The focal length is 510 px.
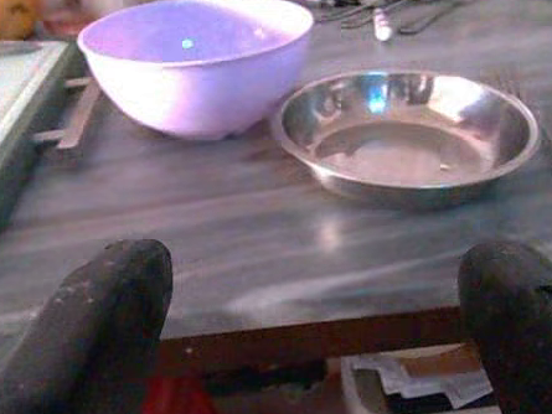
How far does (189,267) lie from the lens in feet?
0.742

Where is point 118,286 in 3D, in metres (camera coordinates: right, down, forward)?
(-0.024, 0.012, 0.077)

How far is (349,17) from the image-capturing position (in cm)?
51.6

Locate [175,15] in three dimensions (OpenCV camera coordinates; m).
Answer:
(-0.071, -0.135, 0.362)

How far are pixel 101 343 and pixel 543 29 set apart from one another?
51.7 cm

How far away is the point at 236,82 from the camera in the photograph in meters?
0.269

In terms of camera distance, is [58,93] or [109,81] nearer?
[109,81]

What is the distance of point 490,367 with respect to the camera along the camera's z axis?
0.284ft

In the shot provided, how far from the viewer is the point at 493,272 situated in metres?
0.091

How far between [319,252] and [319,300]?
0.095 ft

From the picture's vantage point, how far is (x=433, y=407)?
68.5 centimetres

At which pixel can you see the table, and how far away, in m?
(257,272), 0.221 m

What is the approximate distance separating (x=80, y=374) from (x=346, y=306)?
159 millimetres

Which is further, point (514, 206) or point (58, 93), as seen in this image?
point (58, 93)

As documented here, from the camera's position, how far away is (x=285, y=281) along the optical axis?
215mm

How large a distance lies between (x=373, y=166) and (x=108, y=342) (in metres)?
0.234

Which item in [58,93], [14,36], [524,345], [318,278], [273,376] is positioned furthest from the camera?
[273,376]

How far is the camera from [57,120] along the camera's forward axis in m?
0.346
